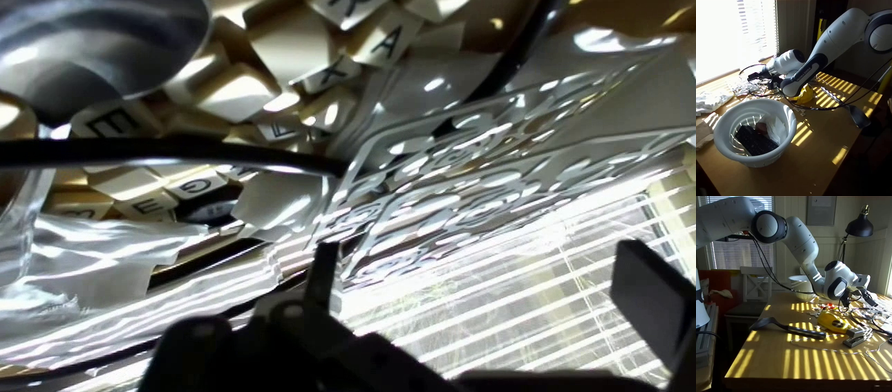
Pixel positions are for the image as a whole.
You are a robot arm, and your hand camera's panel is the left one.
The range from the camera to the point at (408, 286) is 500 mm.
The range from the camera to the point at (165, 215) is 208 mm.
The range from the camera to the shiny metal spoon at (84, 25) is 100 mm.
